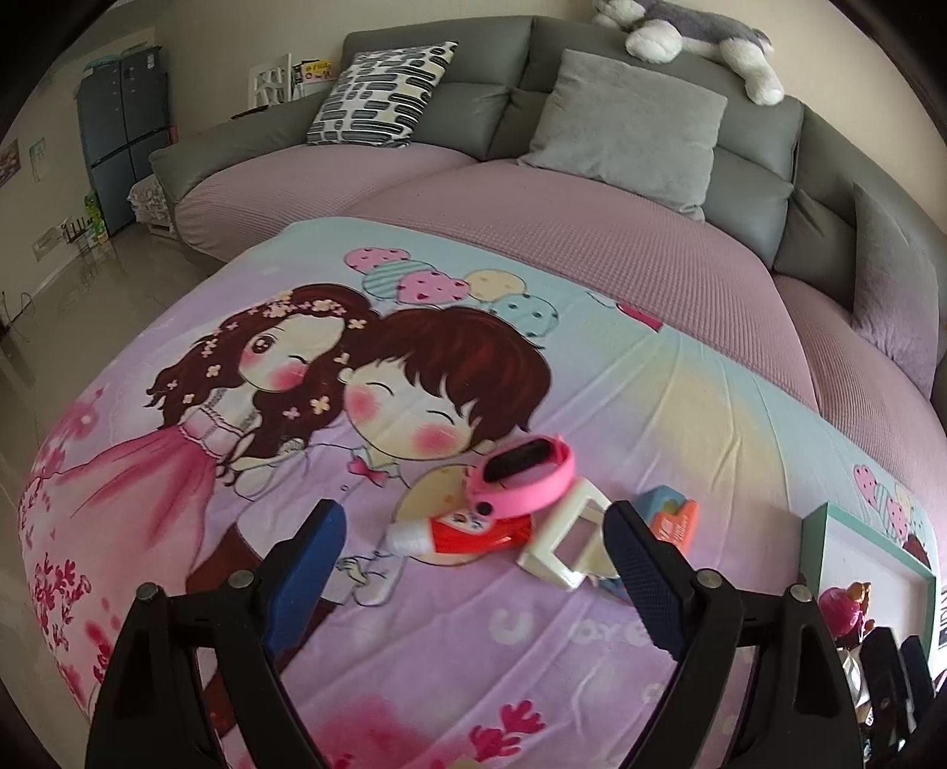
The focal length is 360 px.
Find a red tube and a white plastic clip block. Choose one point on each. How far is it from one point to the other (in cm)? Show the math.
Red tube: pixel (461, 532), depth ≈ 17.3 cm
White plastic clip block: pixel (586, 503), depth ≈ 17.9 cm
Offset in the image plane ≈ 6.6 cm
Depth offset = 17.9 - 17.3 = 0.6 cm
Total distance = √(offset in the image plane² + depth offset²) = √(6.6² + 0.6²) = 6.6 cm
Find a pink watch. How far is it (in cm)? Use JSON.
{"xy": [518, 497], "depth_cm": 16.9}
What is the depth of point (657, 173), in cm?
53.8
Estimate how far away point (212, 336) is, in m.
0.259
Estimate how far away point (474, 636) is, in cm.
15.4
